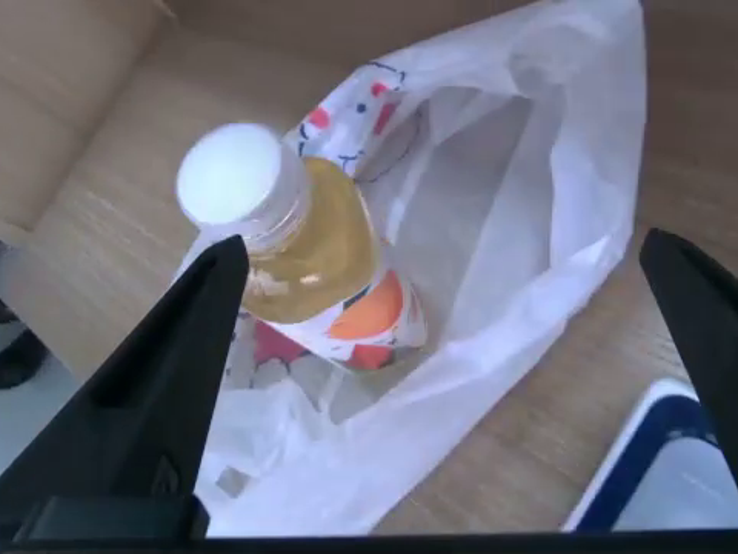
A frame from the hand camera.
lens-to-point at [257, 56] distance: 452 millimetres
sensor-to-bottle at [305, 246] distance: 188 millimetres
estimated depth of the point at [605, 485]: 179 millimetres
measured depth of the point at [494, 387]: 226 millimetres
